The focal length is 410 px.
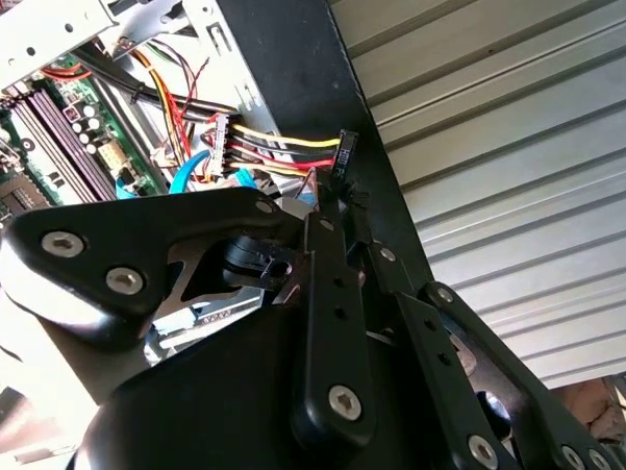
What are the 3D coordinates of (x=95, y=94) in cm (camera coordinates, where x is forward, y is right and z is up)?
(31.7, -17.1, 11.0)

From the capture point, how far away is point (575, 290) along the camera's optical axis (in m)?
0.404

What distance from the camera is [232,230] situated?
10.3 centimetres

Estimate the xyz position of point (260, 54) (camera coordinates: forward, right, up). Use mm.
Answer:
(150, -19, 66)

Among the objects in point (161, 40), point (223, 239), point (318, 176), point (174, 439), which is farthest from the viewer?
point (161, 40)

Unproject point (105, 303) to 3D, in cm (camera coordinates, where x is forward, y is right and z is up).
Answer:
(6.5, -3.3, -1.1)

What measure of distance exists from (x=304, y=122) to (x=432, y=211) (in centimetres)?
23.8

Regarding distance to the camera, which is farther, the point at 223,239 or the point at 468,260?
the point at 468,260

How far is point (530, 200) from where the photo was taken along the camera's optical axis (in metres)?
0.361

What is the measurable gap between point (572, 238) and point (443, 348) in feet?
1.167

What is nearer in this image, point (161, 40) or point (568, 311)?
point (161, 40)

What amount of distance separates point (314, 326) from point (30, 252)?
0.049m

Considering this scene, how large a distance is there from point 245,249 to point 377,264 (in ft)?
0.128

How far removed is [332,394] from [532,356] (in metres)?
0.463

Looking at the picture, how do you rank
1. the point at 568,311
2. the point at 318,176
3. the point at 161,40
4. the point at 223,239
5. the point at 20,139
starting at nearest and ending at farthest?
the point at 223,239 < the point at 318,176 < the point at 161,40 < the point at 20,139 < the point at 568,311

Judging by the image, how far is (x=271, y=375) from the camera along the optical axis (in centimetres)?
7.1

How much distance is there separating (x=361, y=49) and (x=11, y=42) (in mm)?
224

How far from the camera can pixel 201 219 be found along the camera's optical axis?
0.096m

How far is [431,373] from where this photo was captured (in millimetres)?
79

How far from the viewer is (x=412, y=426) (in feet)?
0.246

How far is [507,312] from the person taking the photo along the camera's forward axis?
1.382ft

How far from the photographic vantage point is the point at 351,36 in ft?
0.997
